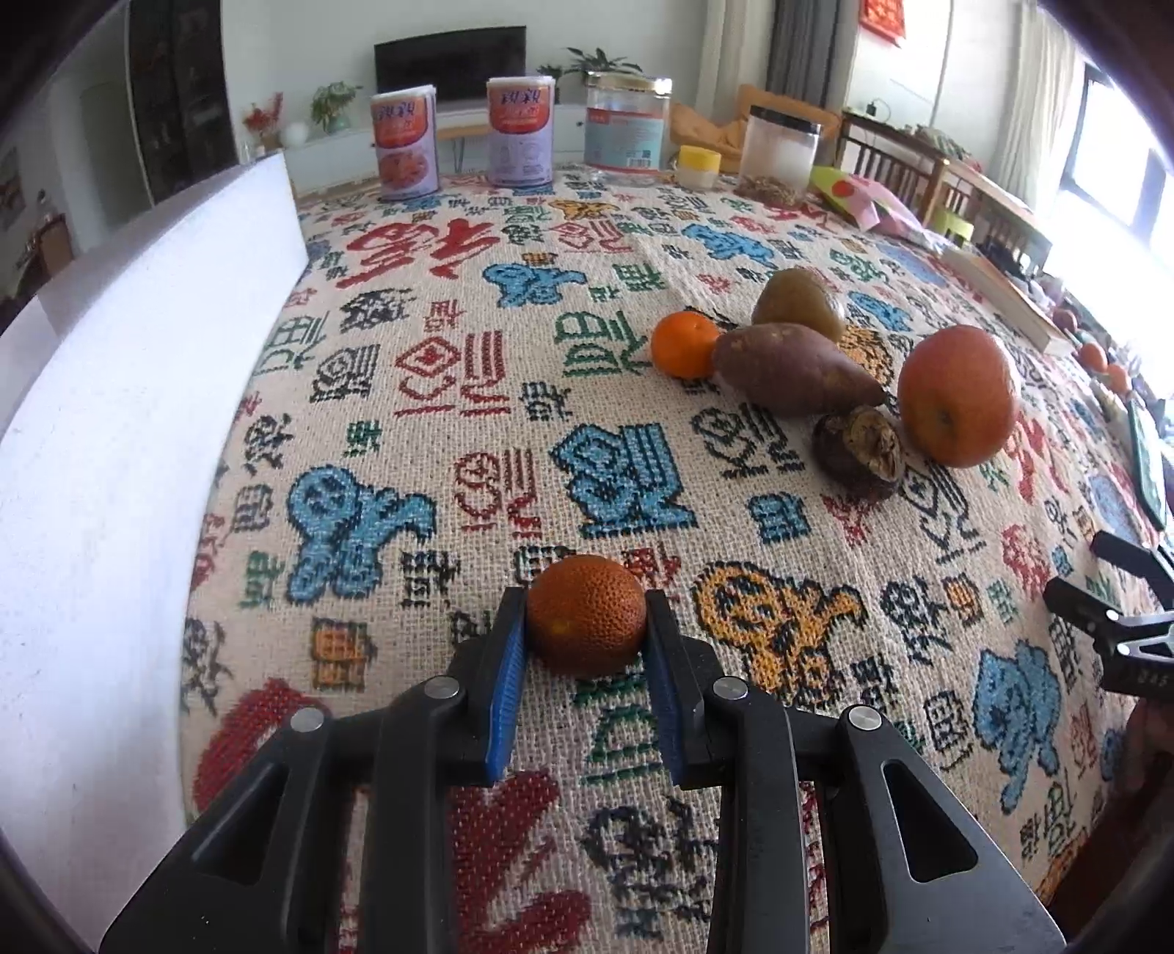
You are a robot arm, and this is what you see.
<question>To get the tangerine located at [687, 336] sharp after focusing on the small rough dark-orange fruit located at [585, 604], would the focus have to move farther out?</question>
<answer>Yes</answer>
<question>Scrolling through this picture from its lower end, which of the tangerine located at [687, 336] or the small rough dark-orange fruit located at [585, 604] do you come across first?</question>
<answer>The small rough dark-orange fruit</answer>
